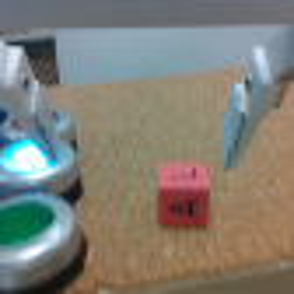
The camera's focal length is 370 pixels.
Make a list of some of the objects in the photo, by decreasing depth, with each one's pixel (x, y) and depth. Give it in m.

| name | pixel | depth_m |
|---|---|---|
| red letter cube | [183, 201] | 0.259 |
| silver green button | [40, 232] | 0.243 |

